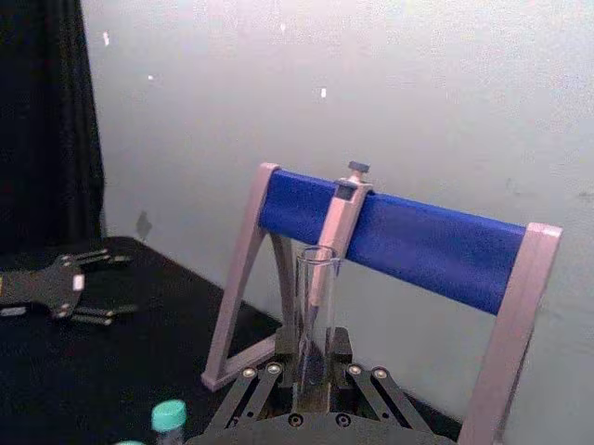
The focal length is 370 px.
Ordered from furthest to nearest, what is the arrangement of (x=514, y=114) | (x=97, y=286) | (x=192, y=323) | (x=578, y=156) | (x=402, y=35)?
(x=97, y=286)
(x=192, y=323)
(x=402, y=35)
(x=514, y=114)
(x=578, y=156)

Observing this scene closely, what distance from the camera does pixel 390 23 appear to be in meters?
0.411

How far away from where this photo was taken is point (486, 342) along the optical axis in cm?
40.3

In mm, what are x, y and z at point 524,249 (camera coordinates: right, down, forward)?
(161, 19, 254)

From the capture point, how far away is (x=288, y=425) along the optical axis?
0.099 metres

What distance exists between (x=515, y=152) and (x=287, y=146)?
0.299 m

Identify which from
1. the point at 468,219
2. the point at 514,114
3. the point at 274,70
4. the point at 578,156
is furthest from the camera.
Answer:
the point at 274,70

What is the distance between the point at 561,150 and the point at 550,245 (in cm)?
13.5

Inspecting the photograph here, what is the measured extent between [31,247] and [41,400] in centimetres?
63.8

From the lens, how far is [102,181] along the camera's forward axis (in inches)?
37.44

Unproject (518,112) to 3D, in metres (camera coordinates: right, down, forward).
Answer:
(0.214, -0.106, 0.347)

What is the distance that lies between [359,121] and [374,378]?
37.7 cm

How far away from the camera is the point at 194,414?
16.16 inches

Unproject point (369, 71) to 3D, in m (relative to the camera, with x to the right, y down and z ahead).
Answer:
(0.090, -0.182, 0.438)

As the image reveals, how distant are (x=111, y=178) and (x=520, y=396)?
0.936 metres

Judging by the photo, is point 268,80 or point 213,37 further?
point 213,37

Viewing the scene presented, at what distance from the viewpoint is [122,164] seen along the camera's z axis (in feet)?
2.876

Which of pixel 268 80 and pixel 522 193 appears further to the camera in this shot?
pixel 268 80

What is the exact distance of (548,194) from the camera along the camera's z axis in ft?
1.120

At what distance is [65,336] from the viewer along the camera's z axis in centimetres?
50.9

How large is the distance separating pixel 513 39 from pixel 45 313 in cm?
52.9

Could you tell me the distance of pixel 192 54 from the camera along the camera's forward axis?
644mm

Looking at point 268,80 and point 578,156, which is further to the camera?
point 268,80
